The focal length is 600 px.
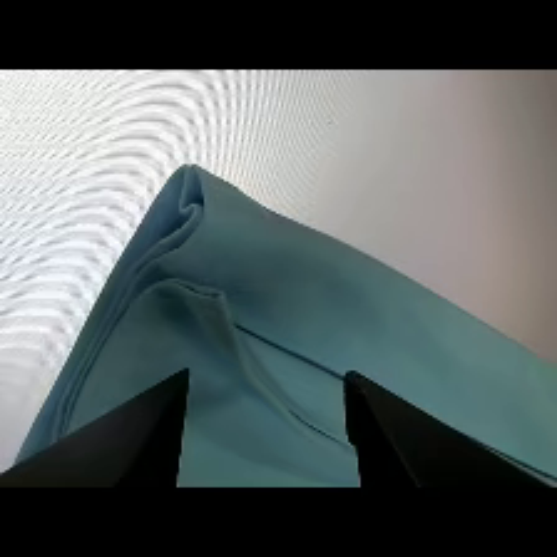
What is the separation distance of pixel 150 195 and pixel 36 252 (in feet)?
0.155

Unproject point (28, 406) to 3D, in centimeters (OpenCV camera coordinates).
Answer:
(-9.2, 4.7, 23.8)

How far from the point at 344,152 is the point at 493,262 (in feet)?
0.370

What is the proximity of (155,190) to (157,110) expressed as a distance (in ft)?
0.097

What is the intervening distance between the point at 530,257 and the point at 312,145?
15.2 centimetres

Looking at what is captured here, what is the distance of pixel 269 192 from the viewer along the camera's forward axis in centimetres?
24.9

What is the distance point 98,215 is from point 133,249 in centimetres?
1.9

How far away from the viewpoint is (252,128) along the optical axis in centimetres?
23.5

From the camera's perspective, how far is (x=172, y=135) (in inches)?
8.82

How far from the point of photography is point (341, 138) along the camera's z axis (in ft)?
0.831

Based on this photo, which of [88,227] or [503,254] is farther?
[503,254]

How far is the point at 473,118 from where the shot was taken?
277mm

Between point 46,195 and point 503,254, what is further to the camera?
point 503,254

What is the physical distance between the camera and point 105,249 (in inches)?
9.03

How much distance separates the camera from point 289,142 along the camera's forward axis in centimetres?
24.4

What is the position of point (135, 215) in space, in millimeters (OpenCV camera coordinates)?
(-48, -28, 229)

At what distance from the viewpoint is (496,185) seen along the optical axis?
11.70 inches

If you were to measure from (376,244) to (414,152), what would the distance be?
4.5cm

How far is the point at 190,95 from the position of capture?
0.221m

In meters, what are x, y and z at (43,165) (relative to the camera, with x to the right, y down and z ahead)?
(-0.076, -0.043, 0.210)
